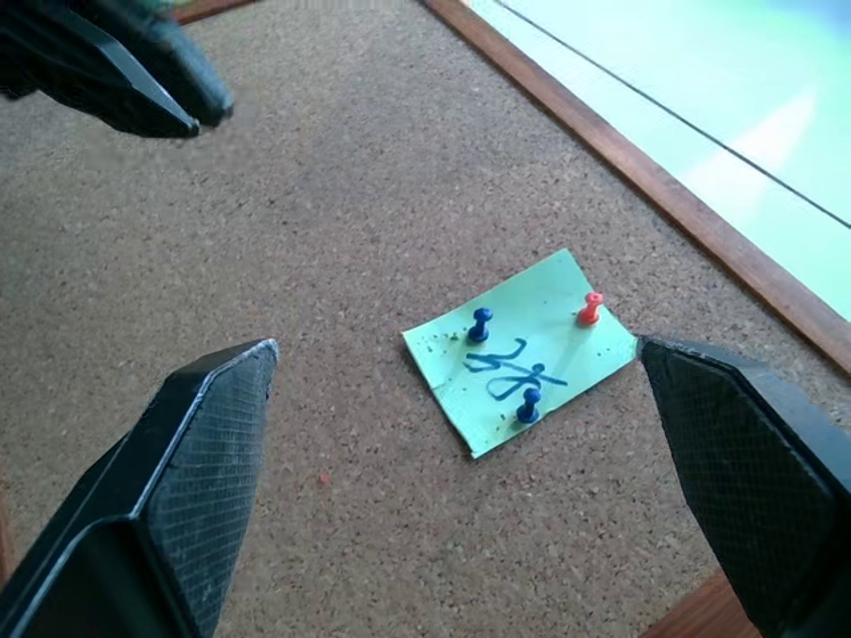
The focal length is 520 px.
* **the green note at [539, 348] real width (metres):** 0.06
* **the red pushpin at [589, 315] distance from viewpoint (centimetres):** 20
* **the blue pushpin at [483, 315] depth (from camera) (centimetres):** 19
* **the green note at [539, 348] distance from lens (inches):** 8
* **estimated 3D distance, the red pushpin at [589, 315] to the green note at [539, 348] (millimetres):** 24
